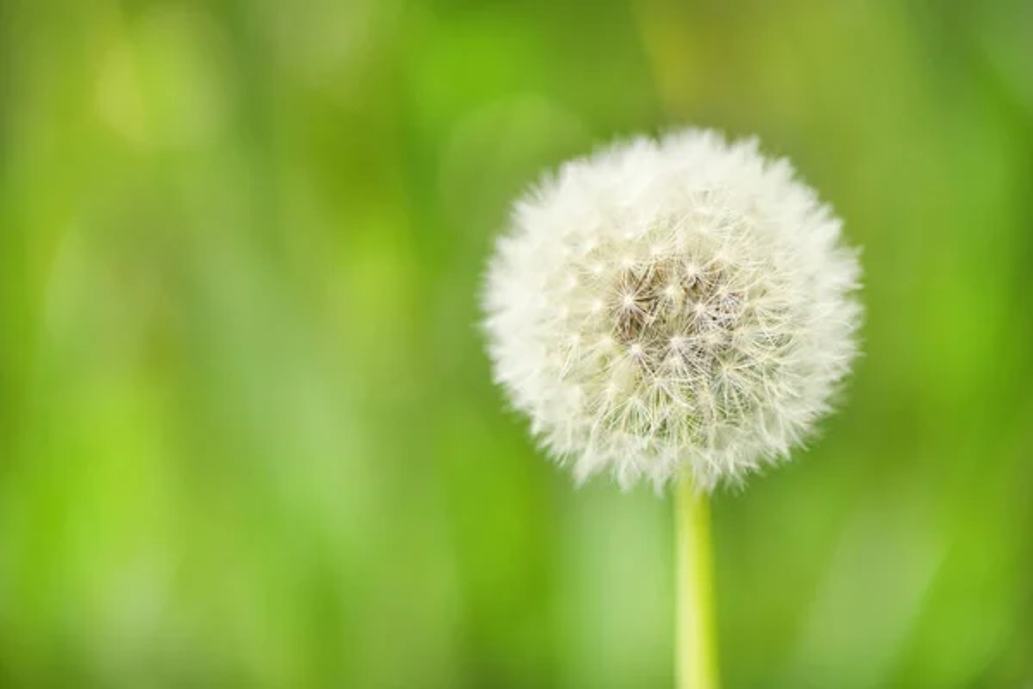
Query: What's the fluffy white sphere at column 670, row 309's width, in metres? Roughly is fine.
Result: 0.04 metres
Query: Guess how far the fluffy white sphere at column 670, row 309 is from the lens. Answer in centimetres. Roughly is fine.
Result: 18 centimetres
